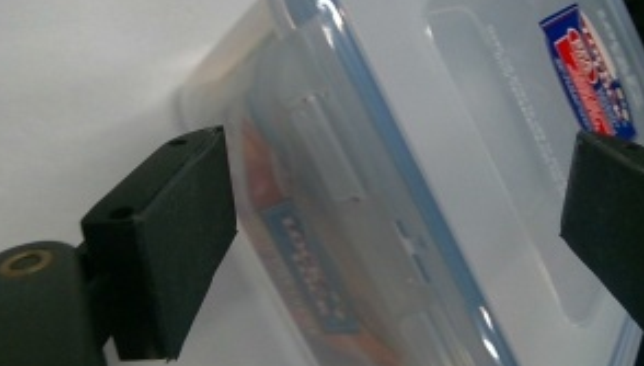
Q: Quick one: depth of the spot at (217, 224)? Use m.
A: Somewhere near 0.097 meters.
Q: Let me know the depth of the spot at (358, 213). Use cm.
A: 9.1 centimeters or so.
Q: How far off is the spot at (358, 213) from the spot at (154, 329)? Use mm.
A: The distance is about 39 millimeters.
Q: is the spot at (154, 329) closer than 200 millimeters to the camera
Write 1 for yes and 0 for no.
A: 1
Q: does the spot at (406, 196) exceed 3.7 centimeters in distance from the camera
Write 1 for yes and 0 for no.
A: 1
